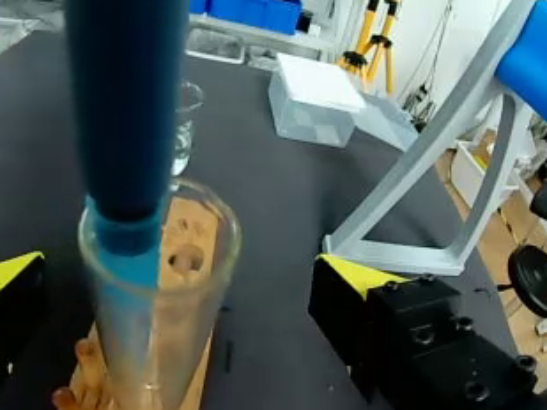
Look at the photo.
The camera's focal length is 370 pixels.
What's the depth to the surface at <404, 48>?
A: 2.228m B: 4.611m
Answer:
A
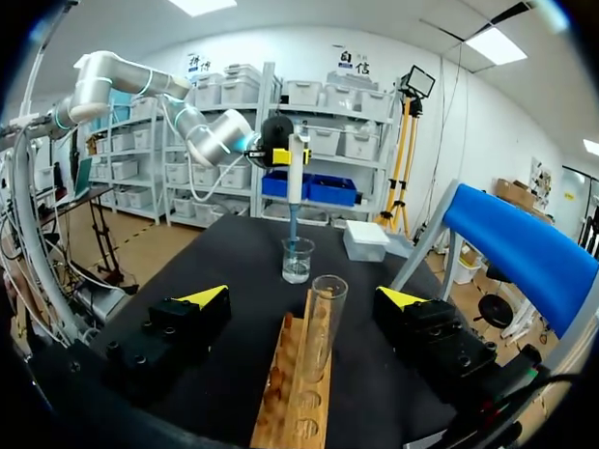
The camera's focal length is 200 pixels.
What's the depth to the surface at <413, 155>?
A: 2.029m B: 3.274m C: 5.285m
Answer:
A
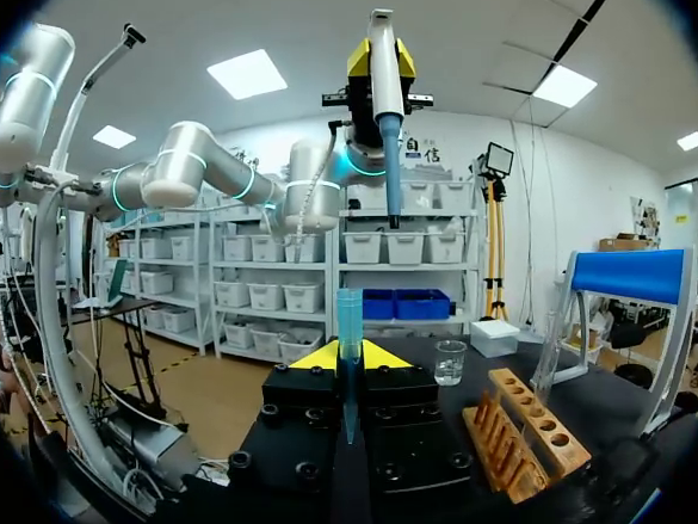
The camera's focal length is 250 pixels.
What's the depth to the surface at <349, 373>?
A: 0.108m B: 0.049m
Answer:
A
